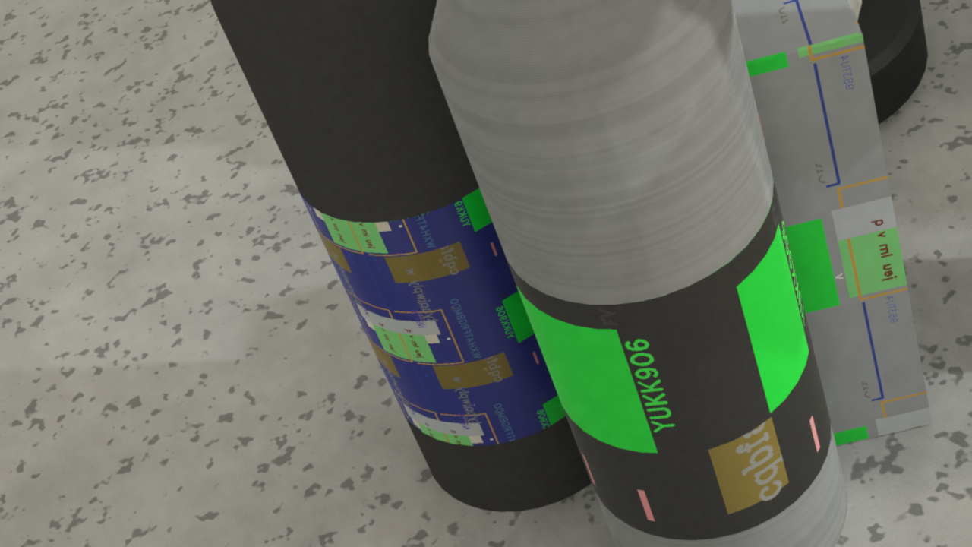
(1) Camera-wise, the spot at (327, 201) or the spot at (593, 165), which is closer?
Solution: spot at (593, 165)
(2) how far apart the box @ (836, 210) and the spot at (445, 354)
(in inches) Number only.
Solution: 5.8
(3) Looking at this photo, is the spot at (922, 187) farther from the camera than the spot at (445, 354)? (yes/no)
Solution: yes
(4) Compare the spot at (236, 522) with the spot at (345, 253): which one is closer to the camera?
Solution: spot at (345, 253)
